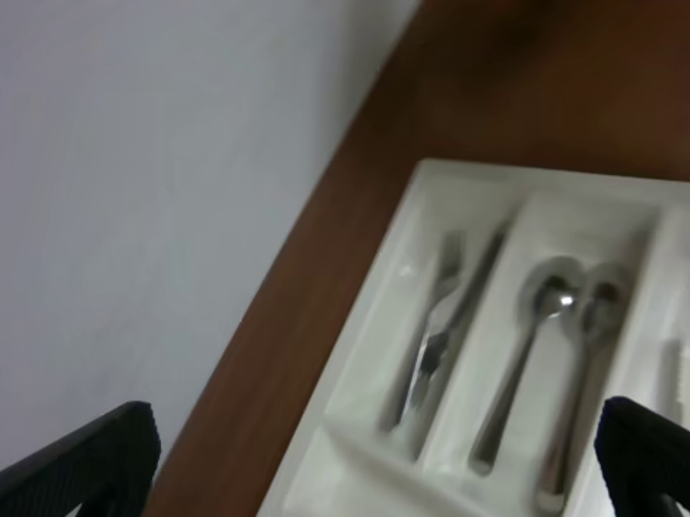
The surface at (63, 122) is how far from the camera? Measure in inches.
16
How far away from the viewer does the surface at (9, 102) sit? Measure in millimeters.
390
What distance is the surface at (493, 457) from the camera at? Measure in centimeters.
35
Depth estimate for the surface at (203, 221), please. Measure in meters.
0.52
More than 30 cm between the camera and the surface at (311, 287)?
Yes
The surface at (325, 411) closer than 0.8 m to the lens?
Yes
